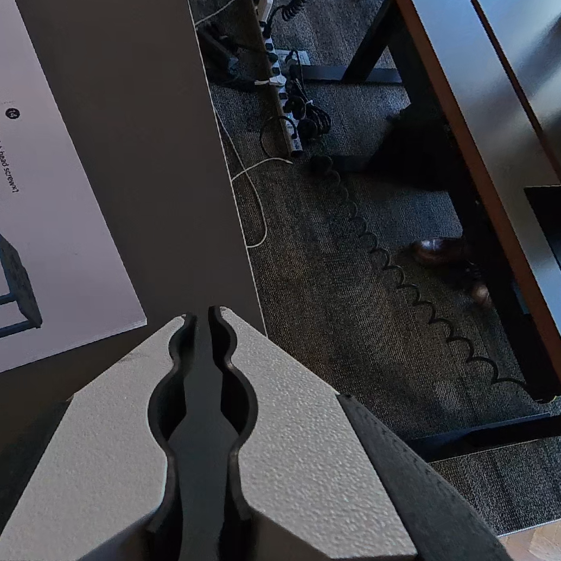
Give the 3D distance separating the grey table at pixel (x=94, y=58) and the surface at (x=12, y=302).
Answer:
4.6 inches
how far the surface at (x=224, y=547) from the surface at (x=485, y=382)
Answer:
62.1 inches
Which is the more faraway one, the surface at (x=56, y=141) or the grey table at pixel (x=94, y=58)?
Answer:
The grey table at pixel (x=94, y=58)
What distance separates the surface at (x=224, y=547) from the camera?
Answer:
4.9 inches
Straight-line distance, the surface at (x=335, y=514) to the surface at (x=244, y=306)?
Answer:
4.1 inches
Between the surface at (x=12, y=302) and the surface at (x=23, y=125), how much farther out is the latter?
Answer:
1.3 inches
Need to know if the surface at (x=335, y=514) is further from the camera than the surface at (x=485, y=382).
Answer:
No
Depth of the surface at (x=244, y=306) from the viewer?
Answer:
6.5 inches
